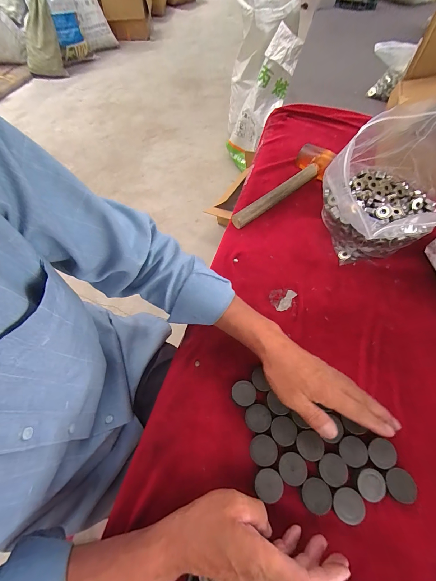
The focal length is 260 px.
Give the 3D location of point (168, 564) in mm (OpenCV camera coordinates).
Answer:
(-45, 252, 240)

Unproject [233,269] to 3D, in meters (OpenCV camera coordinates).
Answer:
(0.030, -0.039, 0.485)

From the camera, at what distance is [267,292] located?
449 millimetres

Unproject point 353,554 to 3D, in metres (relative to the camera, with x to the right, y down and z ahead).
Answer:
(0.145, 0.283, 0.281)

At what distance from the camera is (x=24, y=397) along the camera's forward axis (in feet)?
0.82

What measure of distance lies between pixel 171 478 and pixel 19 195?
1.101 ft

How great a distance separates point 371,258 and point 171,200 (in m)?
1.35

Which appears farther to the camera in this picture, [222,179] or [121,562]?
[222,179]

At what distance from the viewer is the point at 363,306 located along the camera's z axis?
17.04 inches

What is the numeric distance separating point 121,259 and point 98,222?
0.158 feet

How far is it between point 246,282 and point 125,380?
26.1 centimetres

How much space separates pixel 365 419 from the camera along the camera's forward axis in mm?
303

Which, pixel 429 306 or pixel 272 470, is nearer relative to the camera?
pixel 272 470

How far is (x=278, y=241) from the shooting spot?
50.9 centimetres

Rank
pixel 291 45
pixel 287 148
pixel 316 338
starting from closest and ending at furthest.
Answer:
1. pixel 316 338
2. pixel 287 148
3. pixel 291 45

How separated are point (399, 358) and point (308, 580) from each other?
0.29 m

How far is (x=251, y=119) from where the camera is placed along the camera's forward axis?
1479mm

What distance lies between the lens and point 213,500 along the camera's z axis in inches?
10.33

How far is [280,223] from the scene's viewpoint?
0.53 meters

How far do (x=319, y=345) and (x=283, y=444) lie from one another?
0.499 feet

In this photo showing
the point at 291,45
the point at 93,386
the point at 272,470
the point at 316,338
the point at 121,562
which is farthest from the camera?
the point at 291,45

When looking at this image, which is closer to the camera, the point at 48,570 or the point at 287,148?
the point at 48,570

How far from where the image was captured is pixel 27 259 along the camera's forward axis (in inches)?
8.67
